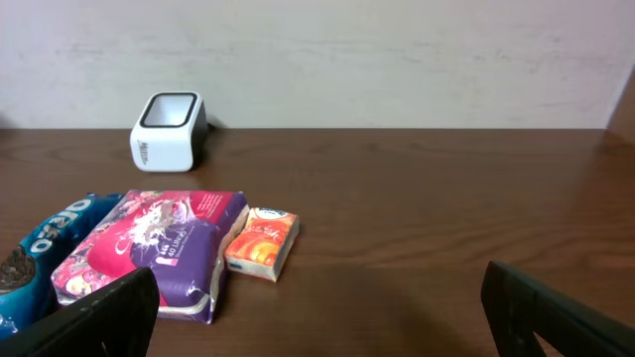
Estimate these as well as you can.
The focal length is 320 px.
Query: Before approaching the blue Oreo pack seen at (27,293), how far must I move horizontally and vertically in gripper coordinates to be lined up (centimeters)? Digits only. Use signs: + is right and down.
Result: [-22.6, 11.6]
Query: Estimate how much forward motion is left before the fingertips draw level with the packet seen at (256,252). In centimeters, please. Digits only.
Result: 16.3
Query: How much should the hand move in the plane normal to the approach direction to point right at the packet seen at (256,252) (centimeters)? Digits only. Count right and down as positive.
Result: [-5.3, 11.1]
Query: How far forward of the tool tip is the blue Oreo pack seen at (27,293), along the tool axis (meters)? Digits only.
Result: 0.117
